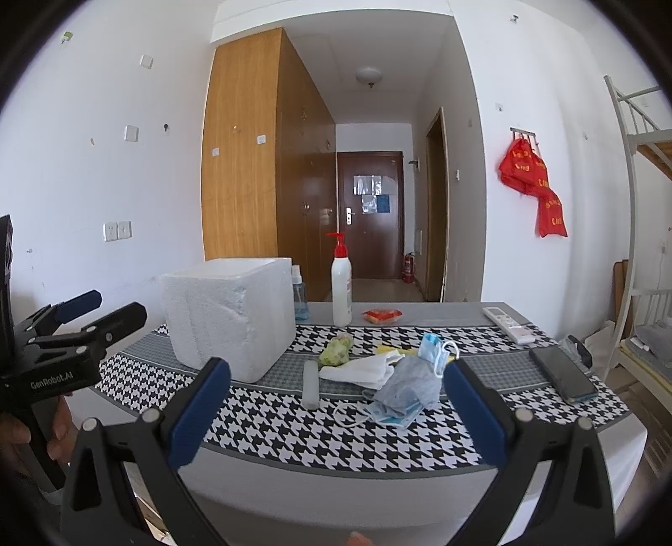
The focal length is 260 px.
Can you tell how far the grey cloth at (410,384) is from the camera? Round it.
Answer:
28 centimetres.
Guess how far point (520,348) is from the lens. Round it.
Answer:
The depth is 39 centimetres.
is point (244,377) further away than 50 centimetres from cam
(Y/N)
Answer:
N
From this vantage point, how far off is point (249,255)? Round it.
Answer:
Estimated at 164 centimetres.
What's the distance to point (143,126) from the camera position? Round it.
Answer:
91 centimetres or so.
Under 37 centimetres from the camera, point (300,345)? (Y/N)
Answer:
N
